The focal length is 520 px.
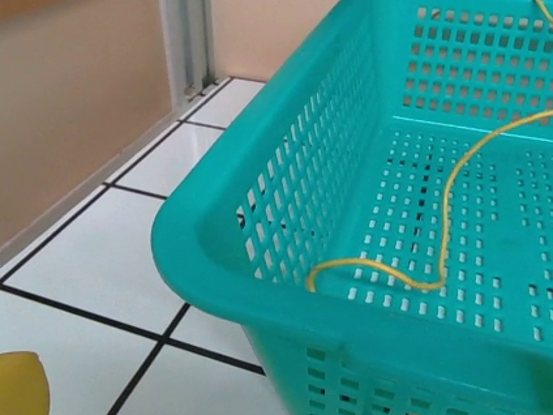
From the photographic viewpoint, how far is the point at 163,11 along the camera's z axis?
48.8cm

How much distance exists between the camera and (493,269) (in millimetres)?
276

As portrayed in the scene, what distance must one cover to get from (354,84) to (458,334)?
0.236 metres

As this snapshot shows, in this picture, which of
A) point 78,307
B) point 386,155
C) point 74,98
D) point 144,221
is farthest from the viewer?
point 74,98

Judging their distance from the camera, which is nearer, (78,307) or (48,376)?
(48,376)

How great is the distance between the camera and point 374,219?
31.0 cm

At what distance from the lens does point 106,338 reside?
9.70 inches

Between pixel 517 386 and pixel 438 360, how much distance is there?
16mm

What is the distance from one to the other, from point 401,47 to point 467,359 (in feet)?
1.080

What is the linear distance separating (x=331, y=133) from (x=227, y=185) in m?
0.128

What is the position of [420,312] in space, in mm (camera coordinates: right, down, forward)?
(72, 52, 256)

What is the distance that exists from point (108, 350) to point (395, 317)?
6.66 inches

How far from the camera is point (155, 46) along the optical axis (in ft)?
1.617

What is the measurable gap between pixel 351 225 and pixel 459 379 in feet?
0.659

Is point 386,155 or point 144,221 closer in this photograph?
point 144,221

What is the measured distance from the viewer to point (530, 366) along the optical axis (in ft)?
0.343

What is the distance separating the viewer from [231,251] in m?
0.163

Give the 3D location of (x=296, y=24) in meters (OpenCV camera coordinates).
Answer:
(0.020, -0.178, 0.494)

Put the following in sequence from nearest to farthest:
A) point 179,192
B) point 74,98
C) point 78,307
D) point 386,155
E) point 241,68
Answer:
point 179,192 → point 78,307 → point 386,155 → point 74,98 → point 241,68

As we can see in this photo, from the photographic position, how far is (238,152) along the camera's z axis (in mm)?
177

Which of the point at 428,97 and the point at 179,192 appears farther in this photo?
the point at 428,97

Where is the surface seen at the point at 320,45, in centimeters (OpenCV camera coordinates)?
(2.3, -8.5, 26.8)

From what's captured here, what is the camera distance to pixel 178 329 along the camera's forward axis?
0.250 meters
